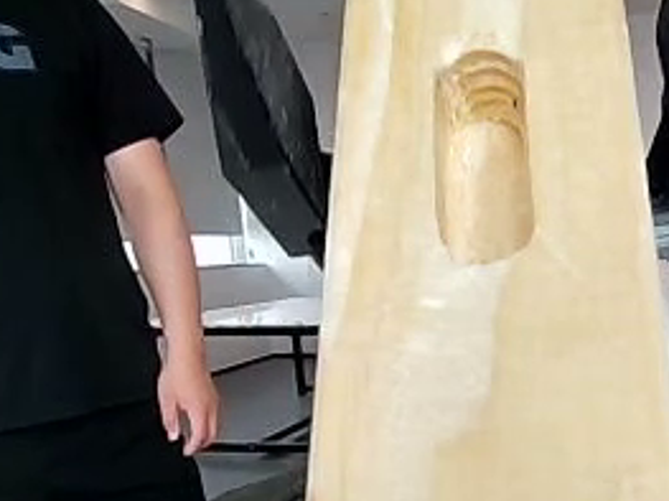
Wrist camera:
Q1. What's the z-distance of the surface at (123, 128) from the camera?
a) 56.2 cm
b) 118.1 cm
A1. b

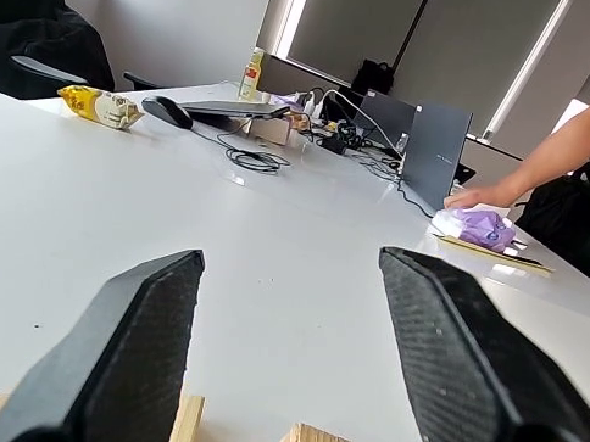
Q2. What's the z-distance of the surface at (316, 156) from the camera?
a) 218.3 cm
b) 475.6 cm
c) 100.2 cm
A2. c

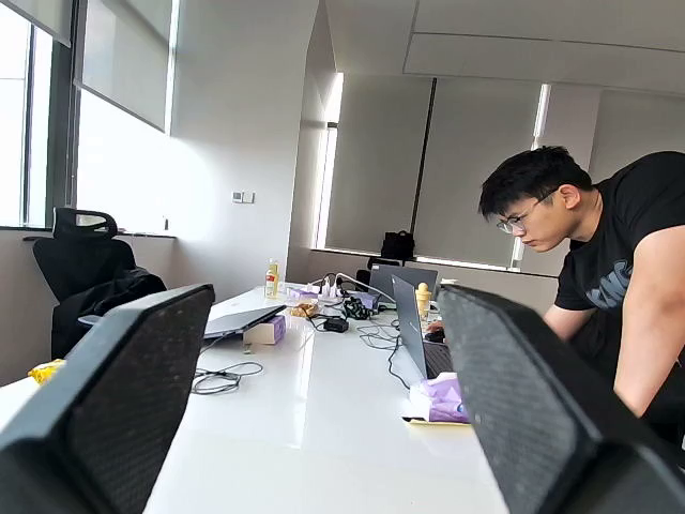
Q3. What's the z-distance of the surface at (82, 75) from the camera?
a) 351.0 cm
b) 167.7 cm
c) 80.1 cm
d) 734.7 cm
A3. b

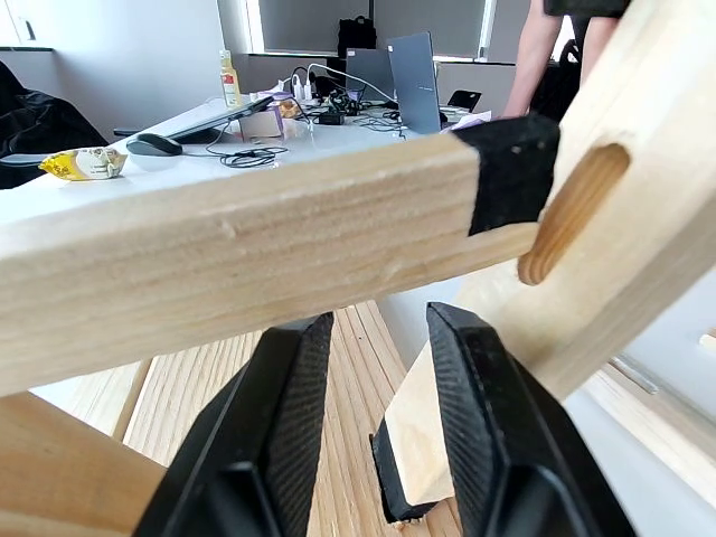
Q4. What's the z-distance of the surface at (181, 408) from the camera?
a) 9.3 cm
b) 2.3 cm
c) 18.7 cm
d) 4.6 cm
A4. c

